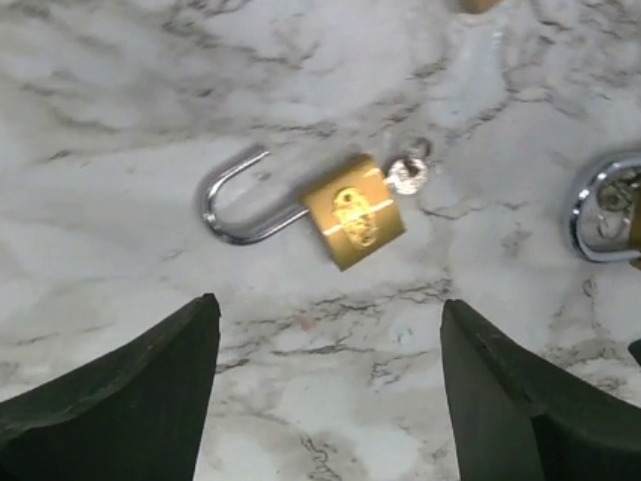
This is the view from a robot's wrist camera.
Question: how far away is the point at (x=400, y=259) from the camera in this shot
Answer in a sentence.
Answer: Relative to the camera, the point at (x=400, y=259) sits at a depth of 9.9 inches.

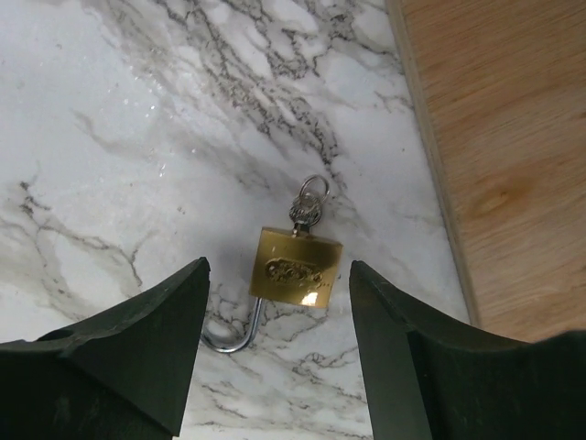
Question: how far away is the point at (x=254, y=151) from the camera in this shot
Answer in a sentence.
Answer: Relative to the camera, the point at (x=254, y=151) sits at a depth of 6.1 inches.

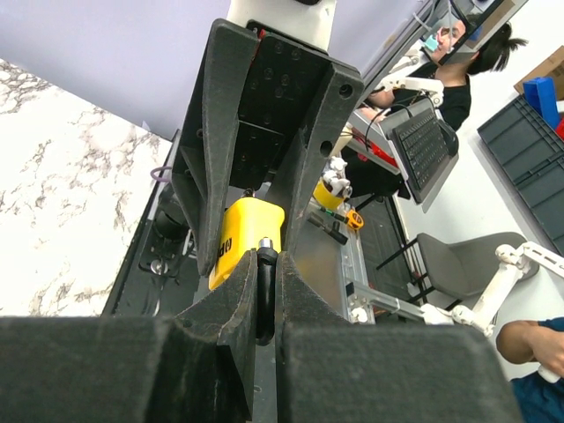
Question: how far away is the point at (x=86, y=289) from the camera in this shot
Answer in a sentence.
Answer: Relative to the camera, the point at (x=86, y=289) sits at a depth of 21.0 inches.

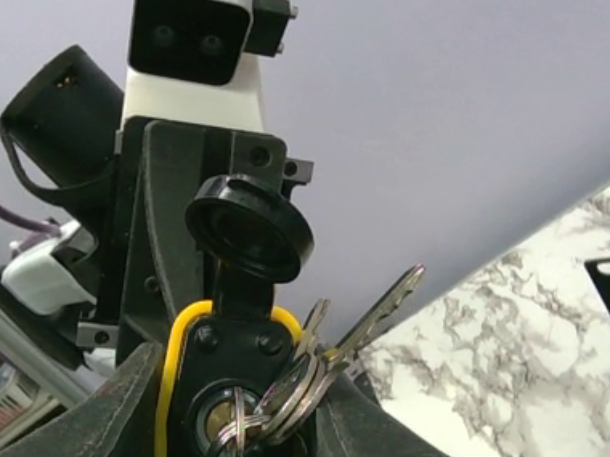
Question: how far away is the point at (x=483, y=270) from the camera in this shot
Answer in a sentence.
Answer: Relative to the camera, the point at (x=483, y=270) sits at a depth of 32.0 inches.

